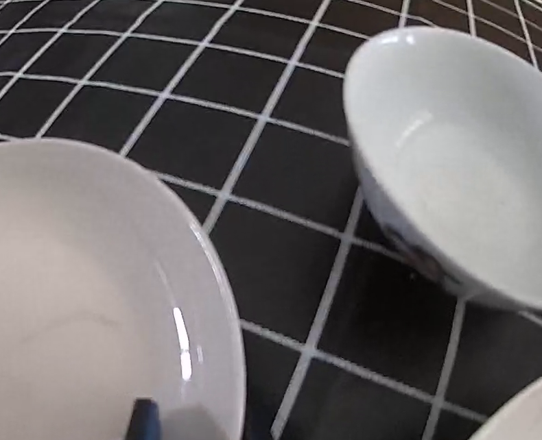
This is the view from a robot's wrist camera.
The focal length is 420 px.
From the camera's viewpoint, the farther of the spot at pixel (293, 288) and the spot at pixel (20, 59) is the spot at pixel (20, 59).
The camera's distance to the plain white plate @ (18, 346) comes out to 12 cm.
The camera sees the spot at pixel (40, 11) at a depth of 25 cm.
